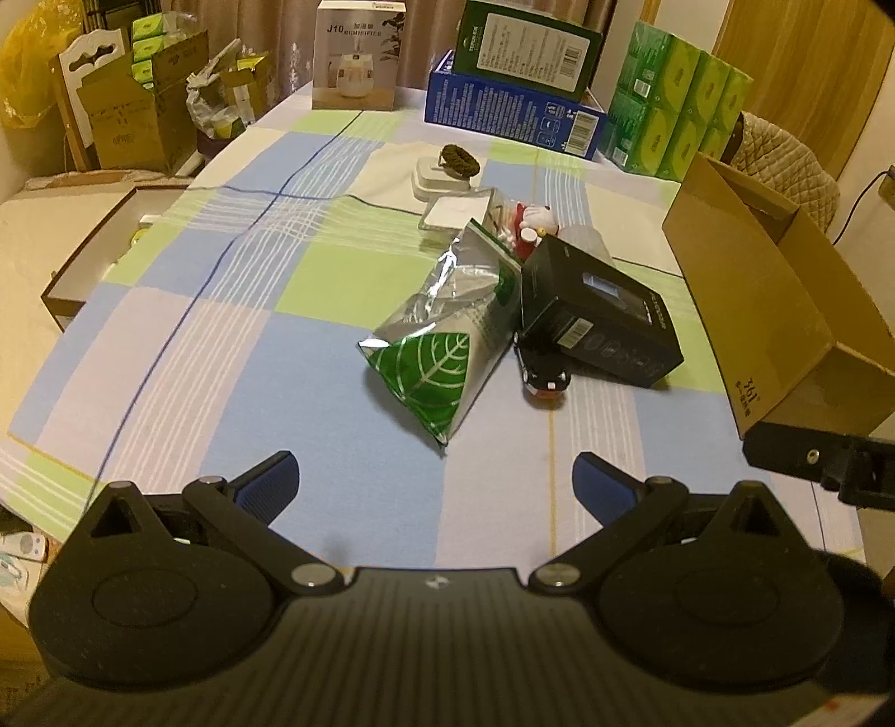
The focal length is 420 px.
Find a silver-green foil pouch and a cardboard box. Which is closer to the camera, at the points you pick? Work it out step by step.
Silver-green foil pouch: pixel (436, 352), depth ≈ 25.9 cm
Cardboard box: pixel (464, 102), depth ≈ 55.1 cm
Compare the depths: 25.9 < 55.1
Closer to the camera: silver-green foil pouch
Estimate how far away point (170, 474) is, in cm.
21.3
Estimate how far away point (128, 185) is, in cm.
84.3
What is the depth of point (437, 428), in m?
0.25
